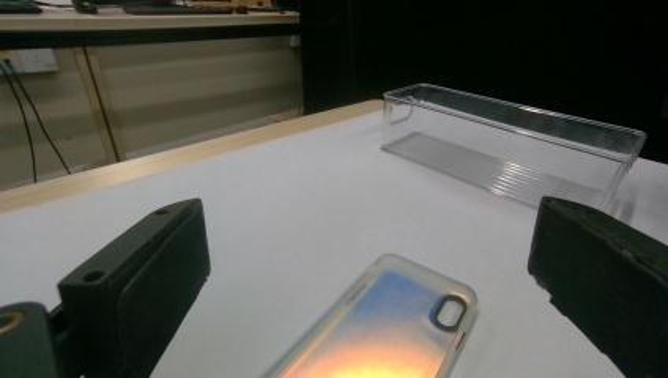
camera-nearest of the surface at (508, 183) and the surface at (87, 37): the surface at (508, 183)
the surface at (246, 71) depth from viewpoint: 164 cm
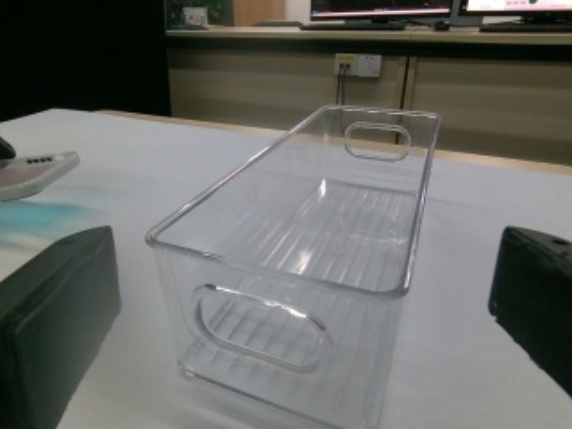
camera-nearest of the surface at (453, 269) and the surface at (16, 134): the surface at (453, 269)
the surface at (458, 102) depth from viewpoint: 142 cm
